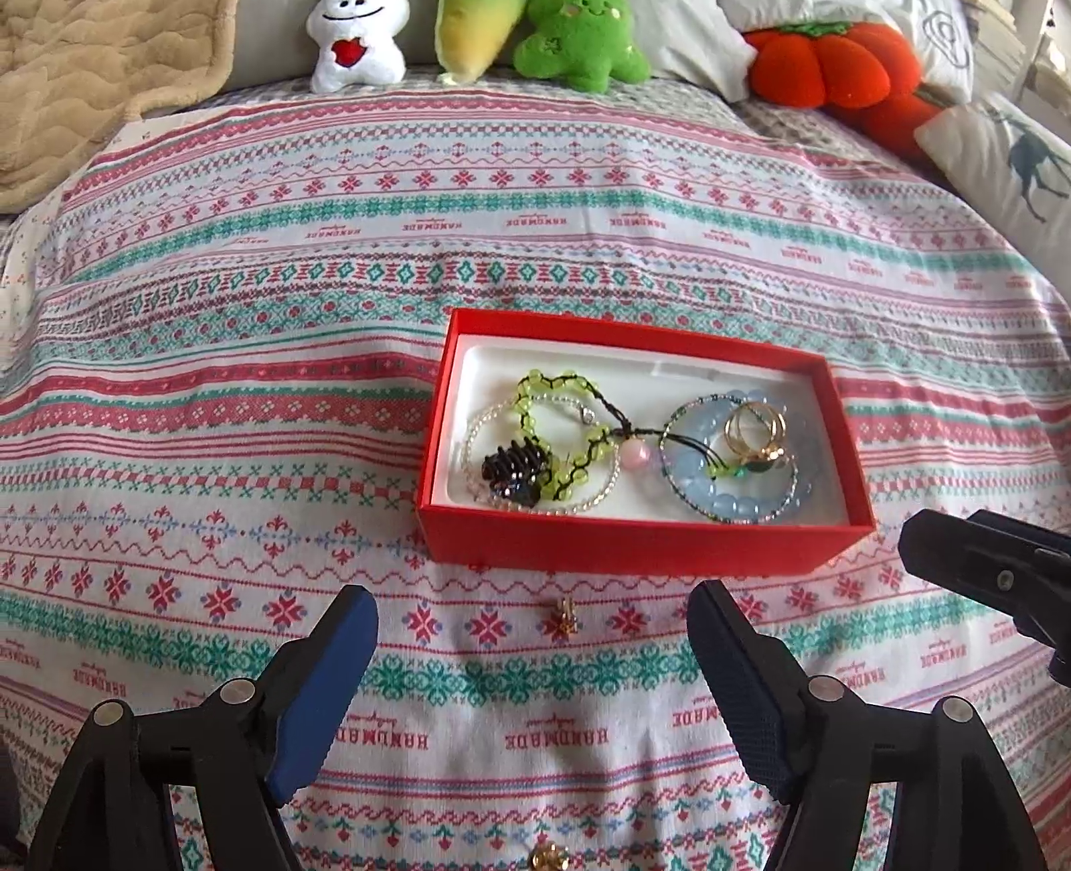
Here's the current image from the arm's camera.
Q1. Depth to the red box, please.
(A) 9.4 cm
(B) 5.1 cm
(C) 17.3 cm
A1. (C)

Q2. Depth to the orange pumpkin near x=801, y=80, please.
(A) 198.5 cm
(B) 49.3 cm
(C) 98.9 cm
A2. (B)

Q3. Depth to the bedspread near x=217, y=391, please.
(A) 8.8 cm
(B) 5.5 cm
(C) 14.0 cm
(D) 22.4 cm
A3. (D)

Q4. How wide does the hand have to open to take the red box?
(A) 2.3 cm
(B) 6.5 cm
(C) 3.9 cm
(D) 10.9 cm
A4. (D)

